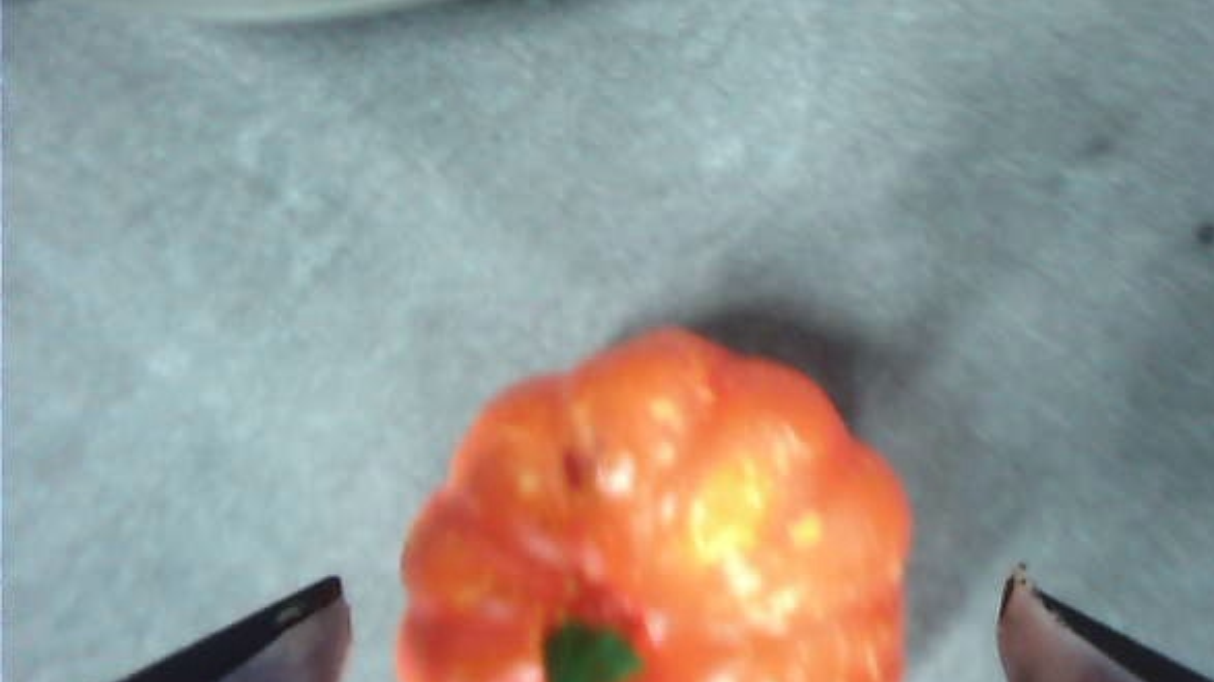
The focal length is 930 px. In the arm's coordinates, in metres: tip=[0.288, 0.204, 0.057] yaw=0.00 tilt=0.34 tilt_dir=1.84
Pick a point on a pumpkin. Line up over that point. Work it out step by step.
Pumpkin: pixel (658, 592)
Spot straight below the gripper: (677, 602)
Offset right in the picture ≈ -0.002 m
Offset up in the picture ≈ 0.002 m
Picture right, in the arm's axes = (cos(yaw), sin(yaw)) = (cos(0.00), sin(0.00)) = (1.000, 0.000)
Picture up, in the arm's axes = (-sin(yaw), cos(yaw)) = (0.000, 1.000)
Move = offset right × picture right + offset up × picture up = -0.002 × (1.000, 0.000) + 0.002 × (0.000, 1.000) = (-0.002, 0.002) m
Goal = tip + move = (0.288, 0.204) + (-0.002, 0.002) = (0.286, 0.206) m
Length of the move = √((-0.002)² + 0.002²) = 0.003 m
Lined up before moving (within 0.02 m)? 0.003 < 0.02, so yes
